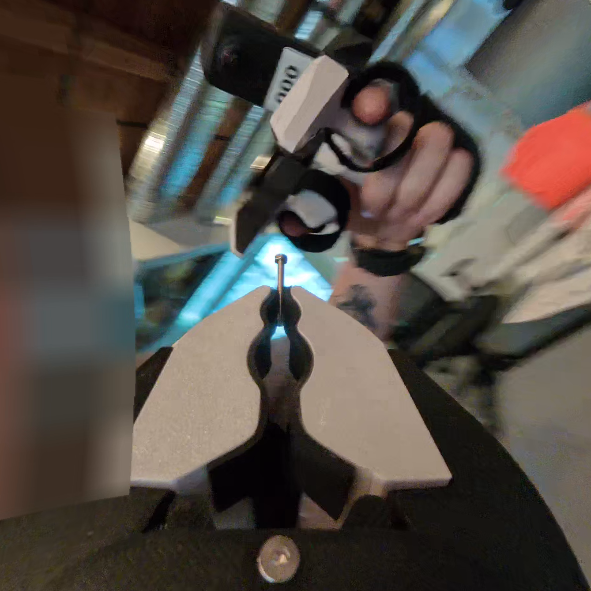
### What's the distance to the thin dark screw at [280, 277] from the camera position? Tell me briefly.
It's about 14.0 cm away.

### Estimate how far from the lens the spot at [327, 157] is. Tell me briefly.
The spot at [327, 157] sits about 22.2 cm away.

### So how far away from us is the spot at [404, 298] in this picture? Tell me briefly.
236.9 cm or so.

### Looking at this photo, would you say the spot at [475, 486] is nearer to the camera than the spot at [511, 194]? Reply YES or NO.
YES

